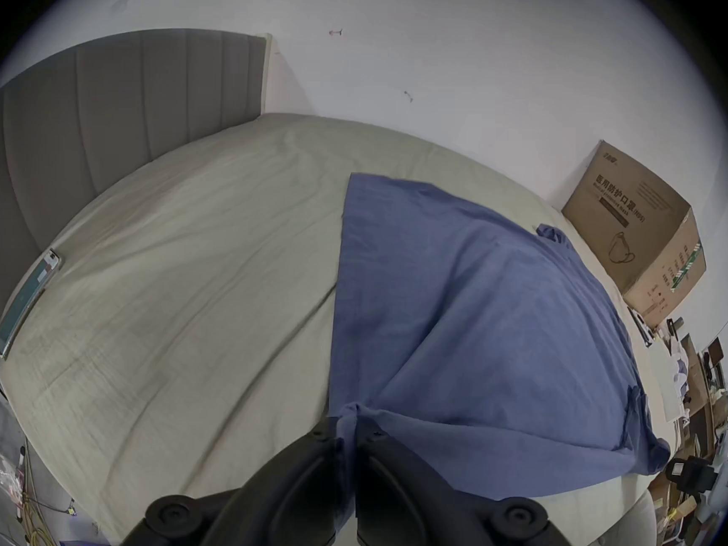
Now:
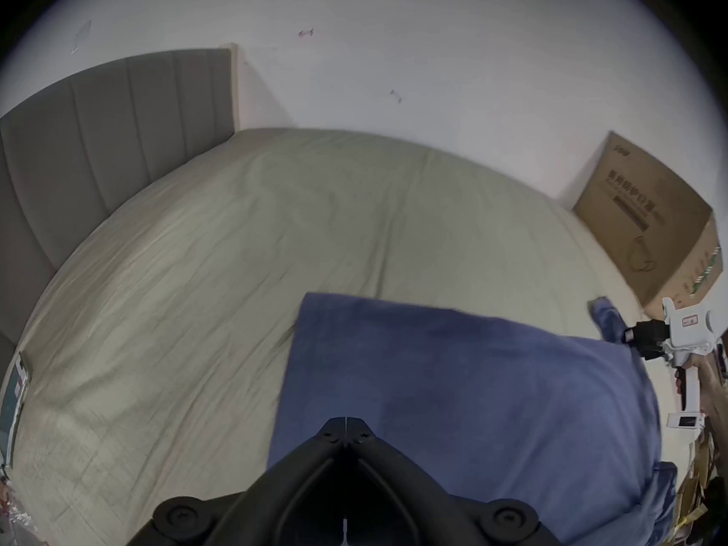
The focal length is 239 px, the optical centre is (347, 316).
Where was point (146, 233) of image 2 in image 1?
[199, 167]
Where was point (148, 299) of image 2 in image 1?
[211, 200]
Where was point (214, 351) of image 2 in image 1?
[276, 225]
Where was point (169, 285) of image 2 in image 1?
[231, 193]
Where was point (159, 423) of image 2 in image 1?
[222, 264]
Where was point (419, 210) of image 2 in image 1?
[423, 178]
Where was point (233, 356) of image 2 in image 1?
[292, 228]
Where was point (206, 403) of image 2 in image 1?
[269, 251]
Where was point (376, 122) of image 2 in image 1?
[389, 117]
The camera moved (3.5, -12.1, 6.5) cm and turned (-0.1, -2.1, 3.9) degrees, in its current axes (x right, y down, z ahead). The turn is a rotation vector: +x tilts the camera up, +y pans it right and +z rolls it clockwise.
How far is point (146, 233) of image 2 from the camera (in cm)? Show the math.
Same point in image 1: (199, 167)
Lens distortion: too large to triangulate
Depth by eye ≈ 26.2 cm
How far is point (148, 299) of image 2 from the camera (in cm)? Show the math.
Same point in image 1: (211, 200)
Lens distortion: too large to triangulate
Depth by eye ≈ 19.6 cm
